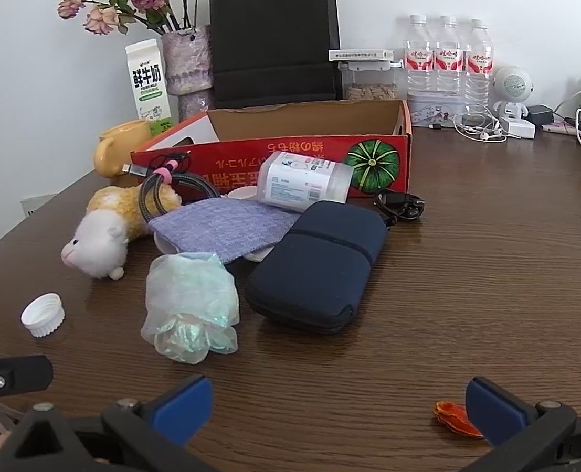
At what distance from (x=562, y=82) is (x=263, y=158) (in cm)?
71.6

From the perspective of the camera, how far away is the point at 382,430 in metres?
0.172

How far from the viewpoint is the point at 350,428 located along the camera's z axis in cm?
17.6

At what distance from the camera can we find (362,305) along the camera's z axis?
0.259 metres

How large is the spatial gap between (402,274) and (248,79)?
613mm

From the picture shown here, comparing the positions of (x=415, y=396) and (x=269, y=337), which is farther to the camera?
(x=269, y=337)

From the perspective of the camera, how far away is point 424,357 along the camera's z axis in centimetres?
21.0

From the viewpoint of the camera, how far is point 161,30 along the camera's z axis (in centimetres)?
74.7

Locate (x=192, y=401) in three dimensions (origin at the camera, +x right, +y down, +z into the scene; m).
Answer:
(-0.031, 0.049, 0.109)

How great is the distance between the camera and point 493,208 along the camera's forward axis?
365 millimetres

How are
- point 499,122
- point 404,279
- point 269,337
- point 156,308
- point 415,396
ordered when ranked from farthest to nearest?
point 499,122 → point 404,279 → point 269,337 → point 156,308 → point 415,396

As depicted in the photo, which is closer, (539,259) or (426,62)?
(539,259)

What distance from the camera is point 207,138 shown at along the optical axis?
0.621 metres

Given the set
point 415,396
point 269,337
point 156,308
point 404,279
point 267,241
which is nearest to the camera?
point 415,396

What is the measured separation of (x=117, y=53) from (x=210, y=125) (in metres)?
0.522

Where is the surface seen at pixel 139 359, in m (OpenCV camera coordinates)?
(-0.103, 0.079, 0.239)

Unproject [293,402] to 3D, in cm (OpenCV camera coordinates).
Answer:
(0.0, 8.8, 19.6)

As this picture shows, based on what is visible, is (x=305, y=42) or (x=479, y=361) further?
(x=305, y=42)

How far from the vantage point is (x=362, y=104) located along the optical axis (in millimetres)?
571

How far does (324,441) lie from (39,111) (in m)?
1.324

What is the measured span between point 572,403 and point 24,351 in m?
0.391

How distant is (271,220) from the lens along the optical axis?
340 mm

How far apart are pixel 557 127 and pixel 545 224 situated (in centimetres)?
50.0
